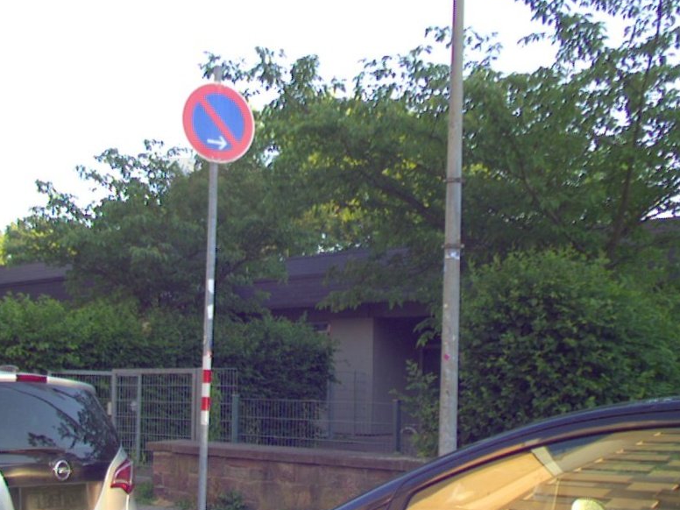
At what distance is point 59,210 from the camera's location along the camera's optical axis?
16735mm

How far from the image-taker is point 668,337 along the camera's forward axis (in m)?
8.52

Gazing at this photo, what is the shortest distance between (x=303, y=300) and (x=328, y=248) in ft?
13.2

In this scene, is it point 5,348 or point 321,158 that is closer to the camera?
point 5,348

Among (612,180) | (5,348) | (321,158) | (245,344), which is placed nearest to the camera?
(612,180)

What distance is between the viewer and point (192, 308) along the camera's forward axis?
1670 centimetres

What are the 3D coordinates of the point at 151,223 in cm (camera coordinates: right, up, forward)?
(-329, 52, 1499)

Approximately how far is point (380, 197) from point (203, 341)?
12.3 feet

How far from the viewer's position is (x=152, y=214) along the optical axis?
15.7 m

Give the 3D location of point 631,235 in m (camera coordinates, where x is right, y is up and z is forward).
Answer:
(3.33, 0.20, 10.68)

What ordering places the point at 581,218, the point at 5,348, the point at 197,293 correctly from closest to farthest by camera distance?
1. the point at 581,218
2. the point at 5,348
3. the point at 197,293

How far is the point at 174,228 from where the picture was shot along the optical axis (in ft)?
47.1

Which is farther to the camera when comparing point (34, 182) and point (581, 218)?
point (34, 182)

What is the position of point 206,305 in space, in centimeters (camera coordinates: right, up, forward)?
(-253, -92, 1630)

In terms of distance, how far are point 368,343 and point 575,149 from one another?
10889mm

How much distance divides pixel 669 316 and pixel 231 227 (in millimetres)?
9223

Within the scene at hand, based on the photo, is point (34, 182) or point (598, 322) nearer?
point (598, 322)

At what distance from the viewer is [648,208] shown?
10409mm

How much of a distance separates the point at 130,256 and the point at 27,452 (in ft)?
33.9

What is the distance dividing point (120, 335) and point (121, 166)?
13.6ft

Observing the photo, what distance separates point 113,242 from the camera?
14.6 metres

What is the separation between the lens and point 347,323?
20.9 metres

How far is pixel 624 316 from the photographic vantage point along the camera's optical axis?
7756mm
